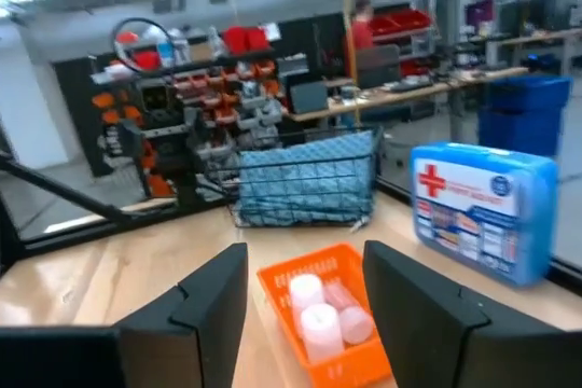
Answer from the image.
Q: Looking at this frame, should the TCP go left to align with the orange tray located at column 359, row 366?
[a] No [b] Yes
A: a
Q: Would the gripper still be short of the orange tray located at column 359, row 366 after advancing 70 millimetres in the direction it points?
[a] Yes [b] No
A: a
Q: in gripper frame, up/down to the orange tray located at column 359, row 366?
[a] down by 166 millimetres [b] up by 166 millimetres
A: a
